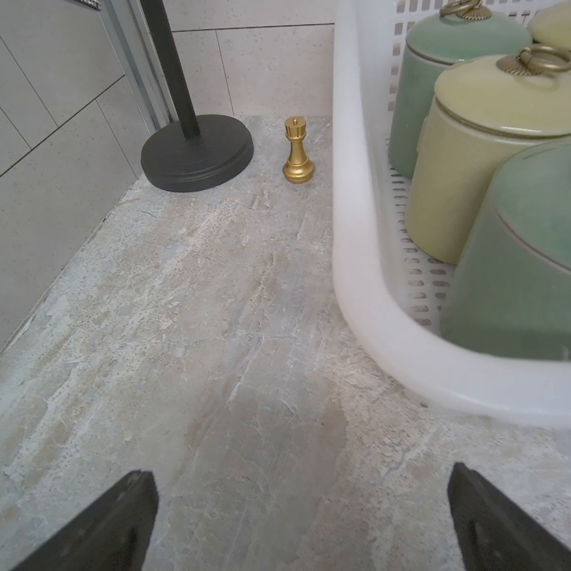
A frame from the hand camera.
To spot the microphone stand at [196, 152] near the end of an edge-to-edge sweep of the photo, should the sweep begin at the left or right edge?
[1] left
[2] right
[2]

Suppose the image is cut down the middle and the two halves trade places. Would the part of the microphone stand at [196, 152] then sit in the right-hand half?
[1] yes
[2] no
[1]

